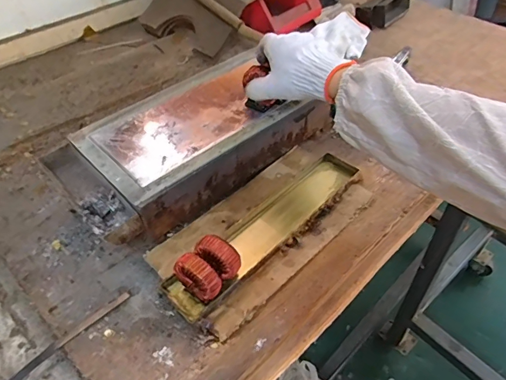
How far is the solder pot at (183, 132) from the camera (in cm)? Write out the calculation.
Opposite edges: (132, 207), (321, 102)
Actual span: about 31.0 cm
Apparent span = sqrt((321 - 132)^2 + (207 - 102)^2) = 216 px
Focal length: about 410 px
Distance = focal length * actual span / apparent span = 410 * 31.0 / 216 = 58.8 cm
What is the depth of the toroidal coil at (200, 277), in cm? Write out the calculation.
Opposite edges: (179, 257), (217, 296)
Actual span: about 5.7 cm
Apparent span = sqrt((217 - 179)^2 + (296 - 257)^2) = 54 px
Distance = focal length * actual span / apparent span = 410 * 5.7 / 54 = 43.3 cm
